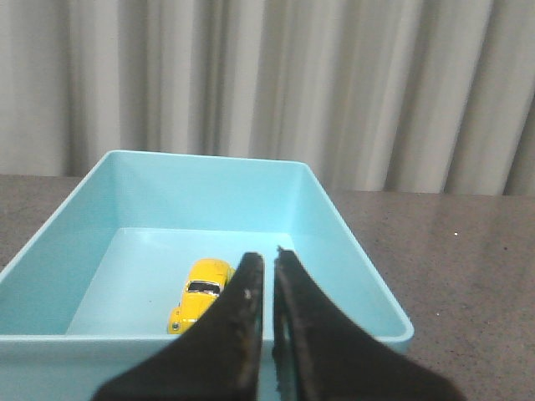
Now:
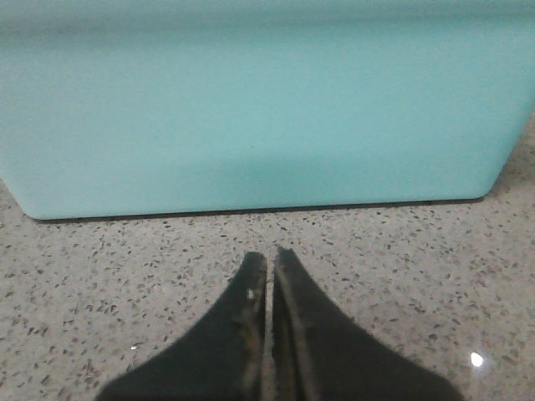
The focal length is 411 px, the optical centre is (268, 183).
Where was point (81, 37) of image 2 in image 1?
[86, 365]
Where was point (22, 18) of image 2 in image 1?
[51, 355]
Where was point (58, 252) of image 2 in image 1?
out of view
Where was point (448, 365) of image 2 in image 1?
out of view
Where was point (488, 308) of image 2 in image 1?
out of view
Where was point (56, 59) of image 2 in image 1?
[65, 375]
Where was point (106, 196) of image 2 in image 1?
out of view
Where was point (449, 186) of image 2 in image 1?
out of view
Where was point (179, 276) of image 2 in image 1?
out of view
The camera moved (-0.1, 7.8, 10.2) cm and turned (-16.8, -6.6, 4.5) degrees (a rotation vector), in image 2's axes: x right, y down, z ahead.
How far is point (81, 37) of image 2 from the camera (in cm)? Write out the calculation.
In image 1: (86, 365)
Lens distortion: small
Corrected for the turn = (86, 365) rotated by (16.8, 6.6, -4.5) degrees = (161, 240)
Parallax in y = 240 - 37 = 203 px
Pixels from centre = 240 - 183 = 57 px
Depth = (focal length * move down - pixels from centre * move ahead) / parallax = (411 * 7.8 - 57 * 10.2) / 203 = (3205.8 - 581.4) / 203 = 2624.4 / 203 = 12.9 cm
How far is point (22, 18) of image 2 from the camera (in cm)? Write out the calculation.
In image 1: (51, 355)
Lens distortion: small
Corrected for the turn = (51, 355) rotated by (16.8, 6.6, -4.5) degrees = (130, 233)
Parallax in y = 233 - 18 = 215 px
Pixels from centre = 233 - 183 = 50 px
Depth = (focal length * move down - pixels from centre * move ahead) / parallax = (411 * 7.8 - 50 * 10.2) / 215 = (3205.8 - 510) / 215 = 2695.8 / 215 = 12.5 cm
